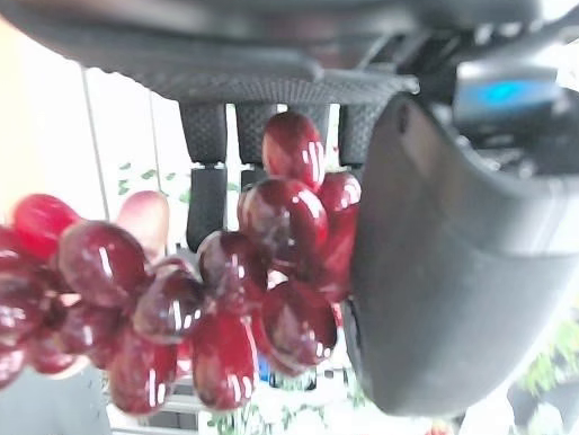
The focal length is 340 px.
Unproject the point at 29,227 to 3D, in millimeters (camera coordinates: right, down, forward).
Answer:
(-101, 4, 132)

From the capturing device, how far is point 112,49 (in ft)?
0.19

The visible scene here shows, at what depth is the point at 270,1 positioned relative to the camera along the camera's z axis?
52 mm

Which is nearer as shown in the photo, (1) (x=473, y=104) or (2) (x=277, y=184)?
(1) (x=473, y=104)

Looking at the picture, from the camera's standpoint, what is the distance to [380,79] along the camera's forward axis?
7.6cm

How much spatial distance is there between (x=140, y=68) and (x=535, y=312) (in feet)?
0.30

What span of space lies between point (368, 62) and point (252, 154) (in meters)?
0.08

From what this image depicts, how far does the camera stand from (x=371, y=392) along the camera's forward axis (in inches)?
3.89

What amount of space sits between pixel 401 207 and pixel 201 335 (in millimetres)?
73

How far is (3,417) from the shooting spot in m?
0.52

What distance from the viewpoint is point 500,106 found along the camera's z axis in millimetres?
66

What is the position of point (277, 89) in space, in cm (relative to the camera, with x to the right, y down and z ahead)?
(-0.3, -3.3, 8.8)

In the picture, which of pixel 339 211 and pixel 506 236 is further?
pixel 339 211

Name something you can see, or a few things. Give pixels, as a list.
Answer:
- berries (194, 289)

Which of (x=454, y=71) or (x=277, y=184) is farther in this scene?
(x=277, y=184)

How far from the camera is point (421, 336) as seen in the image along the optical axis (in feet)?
0.26

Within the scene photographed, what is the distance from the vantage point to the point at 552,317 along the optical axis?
75mm

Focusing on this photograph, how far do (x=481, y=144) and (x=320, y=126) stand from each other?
0.07 m
